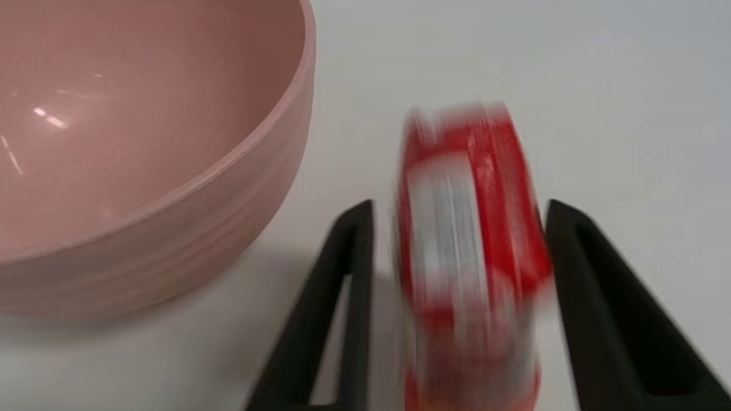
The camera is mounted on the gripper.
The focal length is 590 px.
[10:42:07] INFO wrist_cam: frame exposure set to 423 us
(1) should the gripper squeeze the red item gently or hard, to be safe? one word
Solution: gently
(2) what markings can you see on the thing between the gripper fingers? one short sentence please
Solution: it's red with a whitish patch on one side.
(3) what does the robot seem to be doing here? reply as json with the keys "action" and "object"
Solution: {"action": "grasping or holding", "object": "small red and white item"}
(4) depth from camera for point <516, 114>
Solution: Roughly 257 millimetres.
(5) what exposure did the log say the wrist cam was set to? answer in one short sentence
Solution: the log says the exposure was set to 423 us.
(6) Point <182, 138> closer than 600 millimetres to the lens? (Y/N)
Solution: Y.
